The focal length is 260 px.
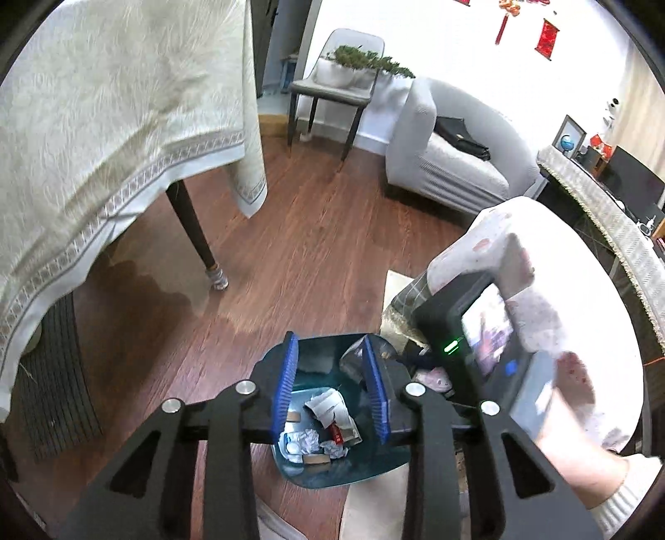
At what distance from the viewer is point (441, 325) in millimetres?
127

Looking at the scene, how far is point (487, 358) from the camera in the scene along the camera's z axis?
125mm

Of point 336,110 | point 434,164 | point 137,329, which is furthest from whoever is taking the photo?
point 336,110

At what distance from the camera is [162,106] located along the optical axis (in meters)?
0.203

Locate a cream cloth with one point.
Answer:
[103, 124]

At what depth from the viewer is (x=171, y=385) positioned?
0.498 meters

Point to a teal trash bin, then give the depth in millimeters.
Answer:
(321,361), 467 millimeters

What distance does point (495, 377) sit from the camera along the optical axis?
120 millimetres

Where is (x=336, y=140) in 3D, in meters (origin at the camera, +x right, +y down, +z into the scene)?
(0.041, -0.946, 1.611)

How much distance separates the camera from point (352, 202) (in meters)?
1.135

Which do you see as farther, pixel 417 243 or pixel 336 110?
pixel 336 110

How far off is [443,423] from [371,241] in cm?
94.6

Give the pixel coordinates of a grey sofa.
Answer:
[449, 157]

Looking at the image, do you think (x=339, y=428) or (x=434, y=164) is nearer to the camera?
(x=339, y=428)

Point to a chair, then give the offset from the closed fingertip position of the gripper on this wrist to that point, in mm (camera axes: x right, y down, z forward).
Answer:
(326, 93), offset (-19, -909, 869)

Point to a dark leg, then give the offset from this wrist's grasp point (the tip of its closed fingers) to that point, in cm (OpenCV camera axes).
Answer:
(195, 236), offset (-31.2, -12.4, 40.1)

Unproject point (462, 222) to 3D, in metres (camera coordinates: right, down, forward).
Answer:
(0.735, -0.292, 1.264)

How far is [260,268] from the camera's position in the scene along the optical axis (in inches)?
31.09

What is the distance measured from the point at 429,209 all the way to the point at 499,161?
1.630 feet

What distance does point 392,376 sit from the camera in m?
0.092

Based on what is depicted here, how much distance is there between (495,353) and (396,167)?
1.116 m

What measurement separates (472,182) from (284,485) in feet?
4.293
